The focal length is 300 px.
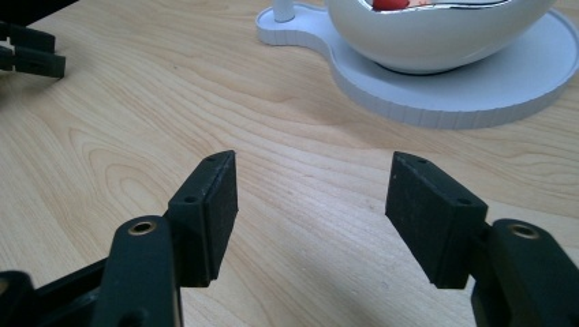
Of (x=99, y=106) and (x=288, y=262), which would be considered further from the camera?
(x=99, y=106)

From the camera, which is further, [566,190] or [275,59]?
[275,59]

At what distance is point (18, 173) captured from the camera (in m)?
0.232

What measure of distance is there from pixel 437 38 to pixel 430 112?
0.044 meters

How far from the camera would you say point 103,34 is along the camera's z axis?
14.77 inches

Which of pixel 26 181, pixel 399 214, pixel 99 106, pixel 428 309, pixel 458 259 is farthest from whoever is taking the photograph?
pixel 99 106

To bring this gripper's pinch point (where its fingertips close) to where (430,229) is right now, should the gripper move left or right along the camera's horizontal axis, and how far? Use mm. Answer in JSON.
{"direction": "right", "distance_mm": 29}

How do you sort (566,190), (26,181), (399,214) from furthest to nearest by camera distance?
(26,181) → (566,190) → (399,214)

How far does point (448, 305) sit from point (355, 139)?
0.345 ft

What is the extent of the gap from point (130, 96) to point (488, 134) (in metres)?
0.288

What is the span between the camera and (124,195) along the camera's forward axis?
198mm

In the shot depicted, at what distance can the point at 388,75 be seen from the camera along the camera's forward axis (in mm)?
208

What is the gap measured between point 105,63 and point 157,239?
0.339 meters

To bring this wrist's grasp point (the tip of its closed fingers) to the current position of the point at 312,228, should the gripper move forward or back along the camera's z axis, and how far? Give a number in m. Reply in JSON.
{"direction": "forward", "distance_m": 0.048}

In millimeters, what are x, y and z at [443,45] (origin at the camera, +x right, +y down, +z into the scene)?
(82, -63, 158)

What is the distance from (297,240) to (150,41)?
303 millimetres

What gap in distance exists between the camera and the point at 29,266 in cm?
17.6

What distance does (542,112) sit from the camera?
182 millimetres

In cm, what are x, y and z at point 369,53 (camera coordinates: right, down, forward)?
(5.1, -6.9, 18.7)

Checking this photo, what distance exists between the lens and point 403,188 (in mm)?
94

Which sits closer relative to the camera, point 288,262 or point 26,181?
point 288,262

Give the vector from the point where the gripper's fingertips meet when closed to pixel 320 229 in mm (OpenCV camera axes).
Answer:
(8, 29, 47)

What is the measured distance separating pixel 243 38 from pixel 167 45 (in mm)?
90

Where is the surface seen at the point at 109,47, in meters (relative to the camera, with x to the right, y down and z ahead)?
(-0.212, -0.138, 0.349)

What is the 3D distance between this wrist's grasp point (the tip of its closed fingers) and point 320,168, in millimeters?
73

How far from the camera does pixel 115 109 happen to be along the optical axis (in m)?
0.264

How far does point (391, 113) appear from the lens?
19.6 cm
